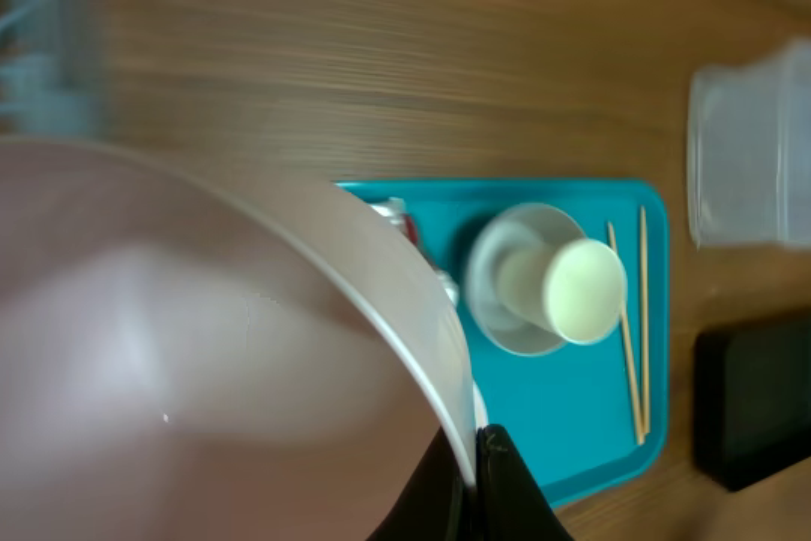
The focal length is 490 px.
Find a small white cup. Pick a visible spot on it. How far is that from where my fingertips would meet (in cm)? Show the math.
Where the fingertips would meet: pixel (468, 445), depth ≈ 9.5 cm
Small white cup: pixel (559, 283), depth ≈ 34.4 cm
Ahead = object depth − fingertip depth = 34.4 − 9.5 = 24.9 cm
Right of the fingertips ≈ 6.2 cm
Down from the fingertips ≈ -2.6 cm
Total distance = √(ahead² + right² + down²) = √(24.9² + 6.2² + (-2.6)²) = 25.8 cm
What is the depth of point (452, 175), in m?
0.400
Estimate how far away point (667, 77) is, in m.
0.503
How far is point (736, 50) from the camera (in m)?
0.550
